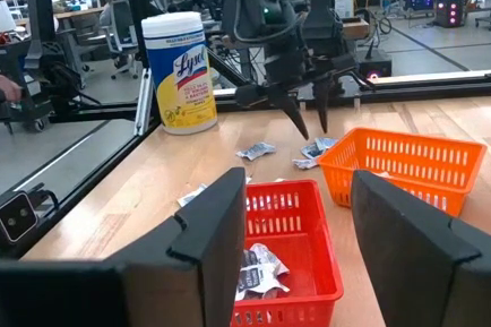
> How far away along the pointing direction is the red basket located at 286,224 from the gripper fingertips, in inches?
9.5
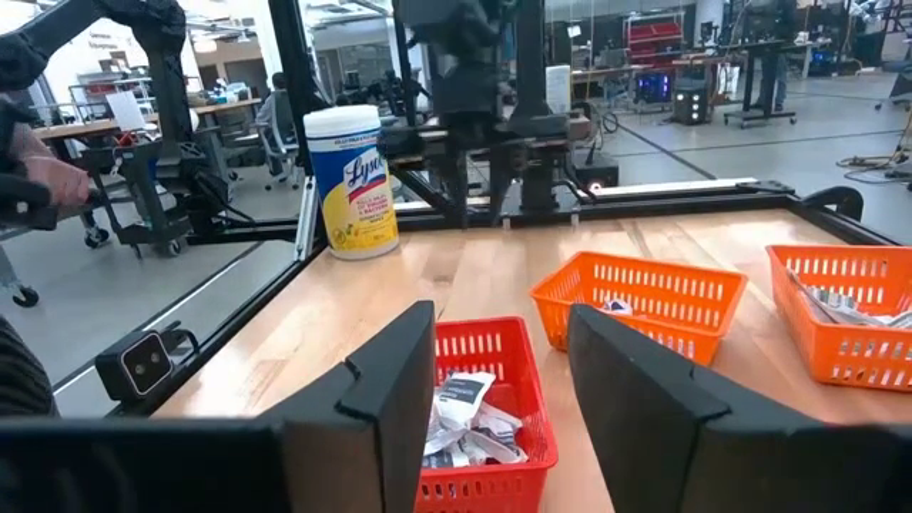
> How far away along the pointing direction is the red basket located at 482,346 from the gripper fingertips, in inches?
9.1
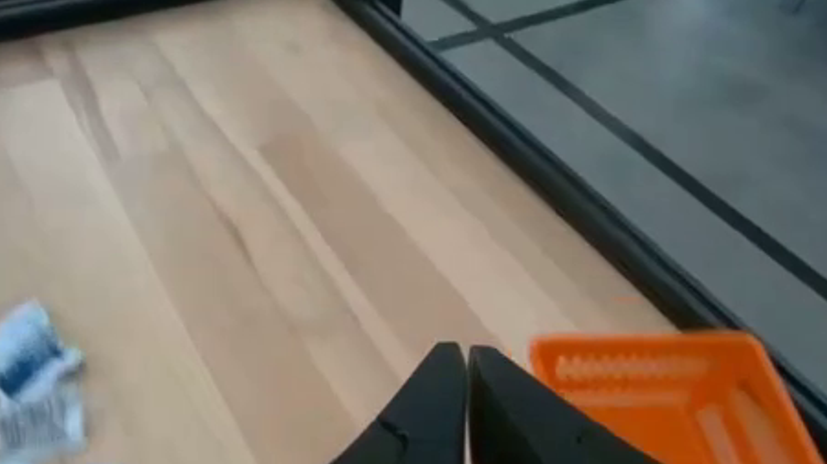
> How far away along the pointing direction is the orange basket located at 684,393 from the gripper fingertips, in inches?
6.4
